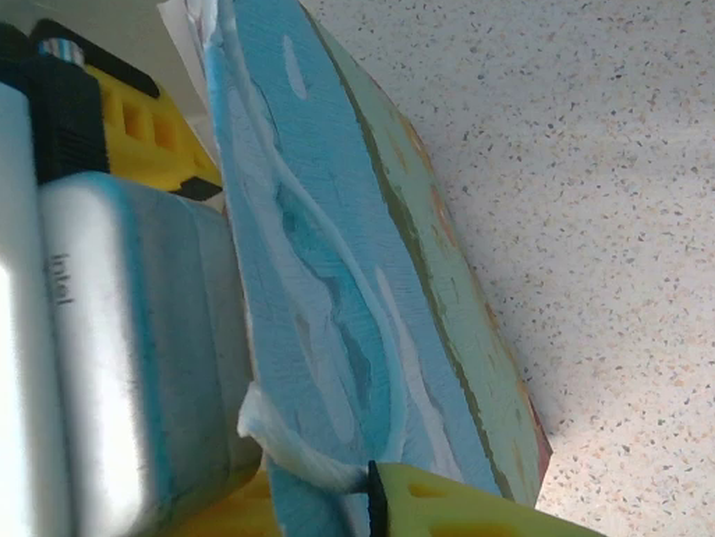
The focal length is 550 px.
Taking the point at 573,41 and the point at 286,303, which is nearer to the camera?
the point at 286,303

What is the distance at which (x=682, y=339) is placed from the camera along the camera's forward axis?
0.294 metres

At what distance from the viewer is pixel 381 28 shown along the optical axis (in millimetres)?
350

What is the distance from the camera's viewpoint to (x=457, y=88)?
335mm

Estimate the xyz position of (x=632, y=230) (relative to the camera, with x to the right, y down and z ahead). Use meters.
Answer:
(0.150, -0.020, 0.304)

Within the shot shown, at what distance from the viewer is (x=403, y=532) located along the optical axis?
0.066 metres

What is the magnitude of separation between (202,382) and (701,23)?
0.344 metres

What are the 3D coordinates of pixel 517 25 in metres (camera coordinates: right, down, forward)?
(0.094, -0.143, 0.328)

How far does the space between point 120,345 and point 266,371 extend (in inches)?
0.82

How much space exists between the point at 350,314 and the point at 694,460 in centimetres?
26.8

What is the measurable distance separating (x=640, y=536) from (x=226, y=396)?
1.013 feet

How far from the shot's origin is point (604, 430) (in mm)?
301

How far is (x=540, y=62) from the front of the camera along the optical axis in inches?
12.71

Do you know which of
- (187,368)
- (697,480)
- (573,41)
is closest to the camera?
(187,368)

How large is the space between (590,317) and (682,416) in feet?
0.225

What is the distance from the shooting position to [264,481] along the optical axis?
0.259ft

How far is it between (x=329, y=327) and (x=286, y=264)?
0.018m

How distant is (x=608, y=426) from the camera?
30.1 centimetres

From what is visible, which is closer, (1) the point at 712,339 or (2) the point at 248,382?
(2) the point at 248,382

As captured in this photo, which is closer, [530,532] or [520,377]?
[530,532]

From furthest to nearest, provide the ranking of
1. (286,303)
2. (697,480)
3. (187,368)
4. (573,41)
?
(573,41) > (697,480) > (286,303) > (187,368)

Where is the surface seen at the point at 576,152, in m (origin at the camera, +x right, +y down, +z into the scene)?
(0.123, -0.065, 0.314)

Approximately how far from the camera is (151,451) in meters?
0.056
